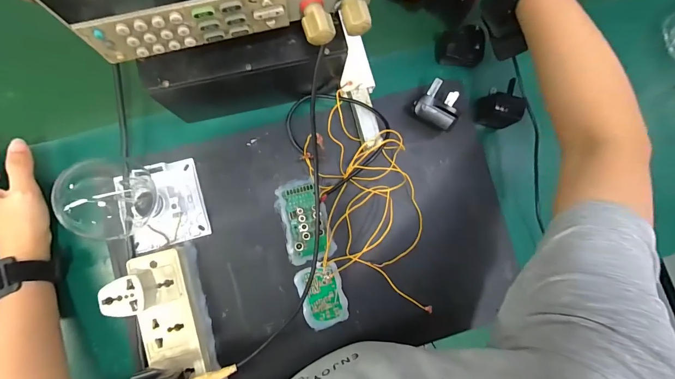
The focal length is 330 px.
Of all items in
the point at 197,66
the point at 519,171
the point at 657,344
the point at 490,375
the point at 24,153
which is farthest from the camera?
the point at 519,171

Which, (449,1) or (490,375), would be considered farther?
(449,1)

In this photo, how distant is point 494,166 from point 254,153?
294mm

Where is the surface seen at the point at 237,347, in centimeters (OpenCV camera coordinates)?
(-10.8, 17.1, 35.8)

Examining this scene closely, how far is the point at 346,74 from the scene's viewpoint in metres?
0.378

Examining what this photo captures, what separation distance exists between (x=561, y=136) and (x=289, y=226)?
28.6 cm

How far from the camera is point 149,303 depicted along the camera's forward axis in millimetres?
330

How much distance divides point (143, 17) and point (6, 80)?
907 mm

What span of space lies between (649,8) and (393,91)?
1.178 ft

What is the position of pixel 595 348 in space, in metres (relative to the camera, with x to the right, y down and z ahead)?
(0.140, 0.086, 0.179)

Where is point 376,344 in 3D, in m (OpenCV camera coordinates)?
(0.035, 0.141, 0.301)

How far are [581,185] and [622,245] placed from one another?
7.9 centimetres

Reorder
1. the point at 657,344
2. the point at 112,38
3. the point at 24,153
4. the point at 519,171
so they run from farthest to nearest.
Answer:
the point at 519,171 → the point at 24,153 → the point at 112,38 → the point at 657,344

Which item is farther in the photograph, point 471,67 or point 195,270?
point 471,67

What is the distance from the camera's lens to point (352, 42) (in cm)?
38.3

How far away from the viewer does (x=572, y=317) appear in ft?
0.643

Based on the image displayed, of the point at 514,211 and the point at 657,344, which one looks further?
the point at 514,211

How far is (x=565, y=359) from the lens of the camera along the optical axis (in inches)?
7.20

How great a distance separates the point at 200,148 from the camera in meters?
0.378

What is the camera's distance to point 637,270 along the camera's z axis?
0.689 feet

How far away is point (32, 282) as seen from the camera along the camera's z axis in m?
0.313

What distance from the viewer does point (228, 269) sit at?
37.1 cm

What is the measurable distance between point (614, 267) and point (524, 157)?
0.668ft
